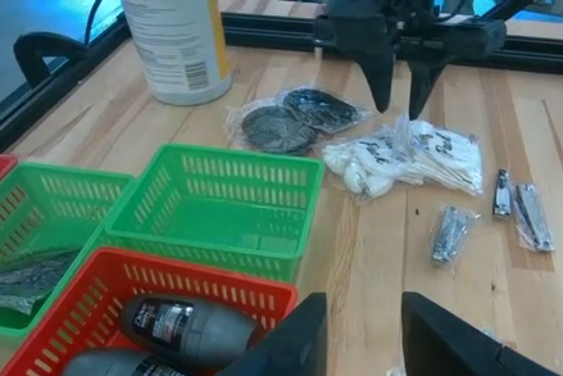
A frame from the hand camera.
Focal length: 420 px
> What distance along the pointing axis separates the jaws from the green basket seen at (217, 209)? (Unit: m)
around 0.289 m
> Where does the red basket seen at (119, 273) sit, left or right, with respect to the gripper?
left
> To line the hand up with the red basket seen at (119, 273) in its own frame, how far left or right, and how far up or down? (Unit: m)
0.168 m left and 0.077 m down
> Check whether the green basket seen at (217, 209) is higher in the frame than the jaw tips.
yes
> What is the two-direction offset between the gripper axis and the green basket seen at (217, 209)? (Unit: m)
0.122 m left and 0.059 m down
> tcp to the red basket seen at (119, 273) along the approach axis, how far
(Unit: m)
around 0.181 m
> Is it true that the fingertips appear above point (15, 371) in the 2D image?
yes
